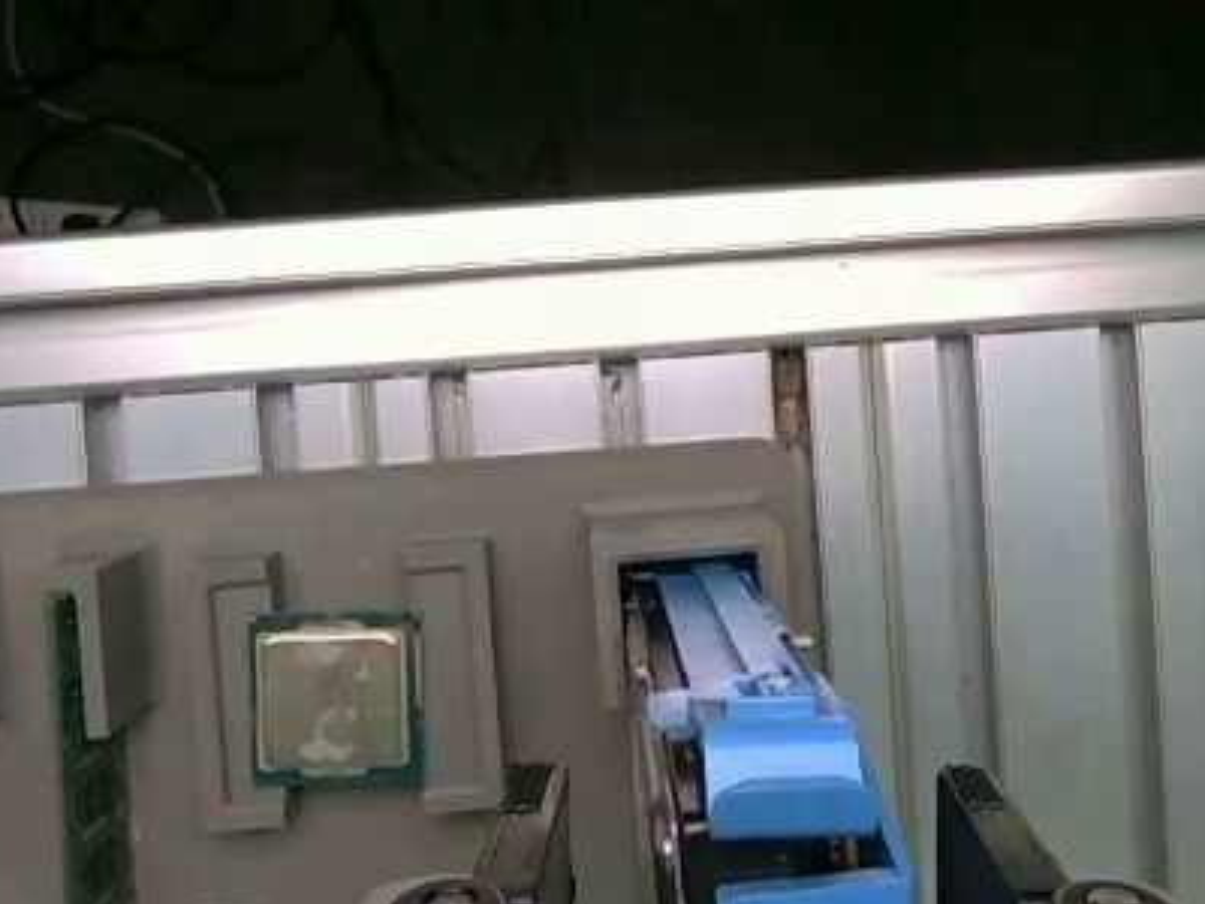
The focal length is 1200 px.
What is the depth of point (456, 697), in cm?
25.9
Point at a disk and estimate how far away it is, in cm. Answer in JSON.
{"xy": [784, 775], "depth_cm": 12.5}
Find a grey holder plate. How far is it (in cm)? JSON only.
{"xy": [525, 516], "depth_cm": 26.9}
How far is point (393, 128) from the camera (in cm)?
110.3
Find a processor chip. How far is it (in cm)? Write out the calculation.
Location: (335, 700)
Edge pixels: (252, 704), (421, 698)
Apparent size = √((421 - 252)² + (704 - 698)²) = 169 px
Real size ≈ 3.6 cm
Depth = focal length × real size / apparent size = 1200 × 3.6 / 169 = 25.6 cm
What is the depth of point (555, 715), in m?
0.268
